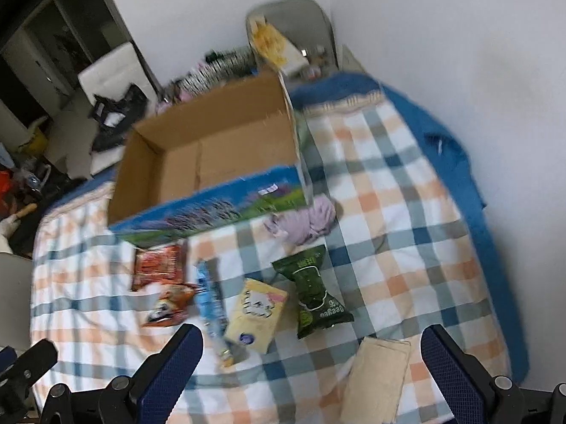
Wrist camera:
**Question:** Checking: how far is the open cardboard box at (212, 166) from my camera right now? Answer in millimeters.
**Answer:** 487 millimeters.

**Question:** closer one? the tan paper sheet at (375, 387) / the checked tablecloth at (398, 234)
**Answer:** The tan paper sheet.

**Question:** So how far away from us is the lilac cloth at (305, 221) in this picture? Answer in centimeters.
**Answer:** 41.0 centimeters.

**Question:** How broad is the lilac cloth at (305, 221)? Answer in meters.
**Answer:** 0.058 meters.

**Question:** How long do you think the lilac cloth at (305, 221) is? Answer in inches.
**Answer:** 4.2 inches.

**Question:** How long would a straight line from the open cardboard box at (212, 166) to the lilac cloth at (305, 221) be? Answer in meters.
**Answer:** 0.241 meters.

